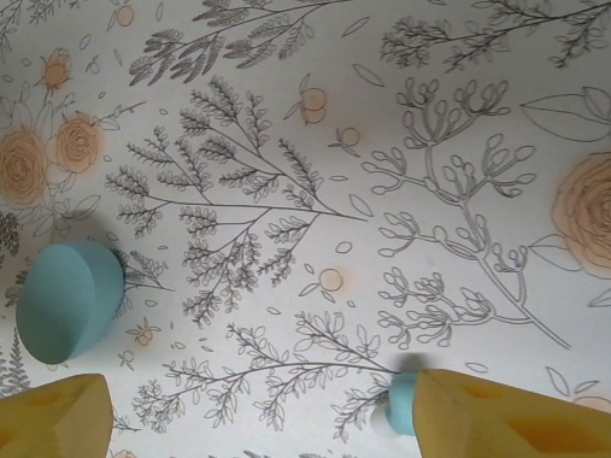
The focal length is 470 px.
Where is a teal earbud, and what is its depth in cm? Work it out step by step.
Position in the image: (398, 401)
Endpoints: (400, 434), (401, 372)
Span in pixels = sqrt((401 - 400)^2 + (434 - 372)^2) = 62 px
Physical span ≈ 2.1 cm
Depth = focal length * physical span / span in pixels = 470 * 2.1 / 62 = 15.9 cm
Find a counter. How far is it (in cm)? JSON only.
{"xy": [350, 106], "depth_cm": 17.5}
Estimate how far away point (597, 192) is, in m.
0.145
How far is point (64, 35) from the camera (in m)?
0.228
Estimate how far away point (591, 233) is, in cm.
14.7
